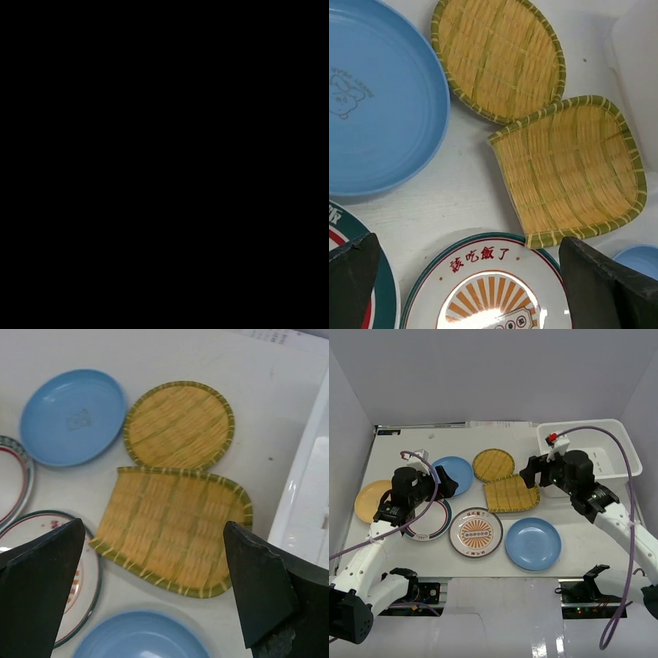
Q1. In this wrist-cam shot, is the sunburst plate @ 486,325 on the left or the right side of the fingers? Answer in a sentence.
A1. For the sunburst plate @ 486,325, it's right.

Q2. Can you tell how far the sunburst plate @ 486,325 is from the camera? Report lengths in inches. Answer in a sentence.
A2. The depth is 13.3 inches.

